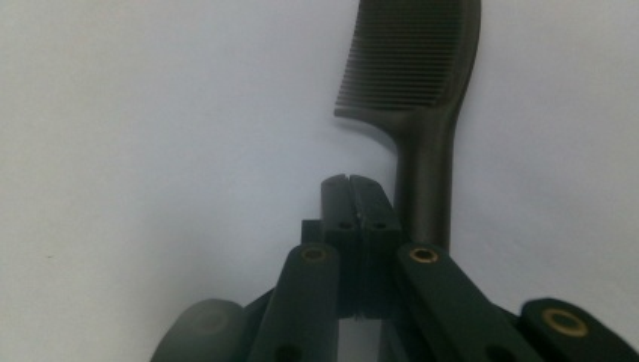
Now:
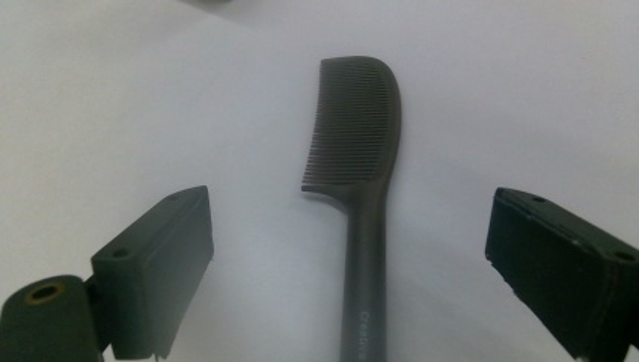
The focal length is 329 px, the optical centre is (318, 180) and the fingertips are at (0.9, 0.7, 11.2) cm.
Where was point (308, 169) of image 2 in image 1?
[344, 87]
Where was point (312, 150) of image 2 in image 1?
[351, 60]
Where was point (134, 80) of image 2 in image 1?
out of view
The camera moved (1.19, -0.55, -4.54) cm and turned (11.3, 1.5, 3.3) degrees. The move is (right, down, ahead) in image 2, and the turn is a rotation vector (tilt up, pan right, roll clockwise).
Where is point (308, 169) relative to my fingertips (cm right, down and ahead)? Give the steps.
In image 1: (344, 87)
Lens distortion: small
Corrected for the turn = (344, 87) rotated by (-11.3, -1.5, -3.3) degrees = (331, 153)
Disparity in x = 331 - 308 = 23 px
Pixels from centre = 331 - 318 = 13 px
Depth = (focal length * move right - pixels from centre * move ahead) / disparity = (329 * 1.19 - 13 * (-4.54)) / 23 = (391.51 - (-59.02)) / 23 = 450.53 / 23 = 19.6 cm
Right of the camera = (x - centre x) * depth / focal length = (308 - 318) * 19.6 / 329 = -0.6 cm
Down from the camera = (y - centre y) * depth / focal length = (169 - 180) * 19.6 / 329 = -0.7 cm
From the fingertips = (right, down, depth) - fingertips = (-0.6, -0.7, 19.6) - (0.9, 0.7, 11.2) = (-1.5, -1.4, 8.4) cm
Between the fingers? no
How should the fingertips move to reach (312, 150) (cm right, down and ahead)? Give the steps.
In image 1: (351, 60)
Lens distortion: small
Corrected for the turn = (351, 60) rotated by (-11.3, -1.5, -3.3) degrees = (336, 128)
Disparity in x = 336 - 312 = 24 px
Pixels from centre = 336 - 318 = 18 px
Depth = (focal length * move right - pixels from centre * move ahead) / disparity = (329 * 1.19 - 18 * (-4.54)) / 24 = (391.51 - (-81.72)) / 24 = 473.23 / 24 = 19.7 cm
Right of the camera = (x - centre x) * depth / focal length = (312 - 318) * 19.7 / 329 = -0.4 cm
Down from the camera = (y - centre y) * depth / focal length = (150 - 180) * 19.7 / 329 = -1.8 cm
From the fingertips = (right, down, depth) - fingertips = (-0.4, -1.8, 19.7) - (0.9, 0.7, 11.2) = (-1.3, -2.5, 8.5) cm
Between the fingers? no
